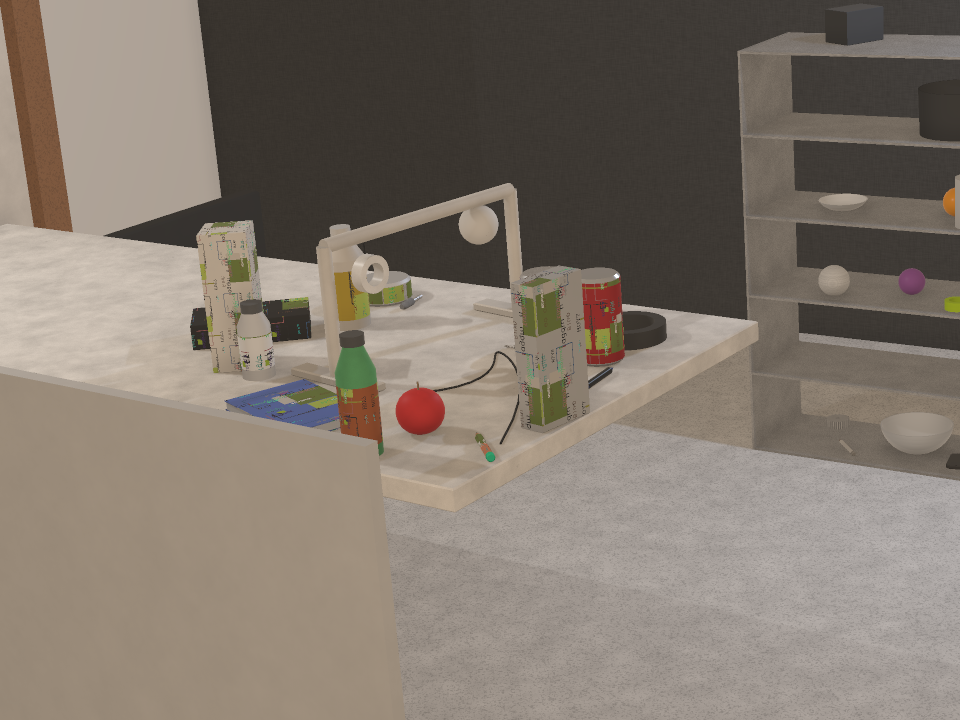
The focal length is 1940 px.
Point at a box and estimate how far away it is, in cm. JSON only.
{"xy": [550, 348], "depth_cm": 236.2}
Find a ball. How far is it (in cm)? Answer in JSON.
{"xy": [478, 225], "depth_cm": 274.6}
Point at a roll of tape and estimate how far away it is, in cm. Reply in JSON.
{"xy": [361, 272], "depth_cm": 260.1}
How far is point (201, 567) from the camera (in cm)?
230.2
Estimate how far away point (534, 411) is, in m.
2.377
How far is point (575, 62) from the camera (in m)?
5.291
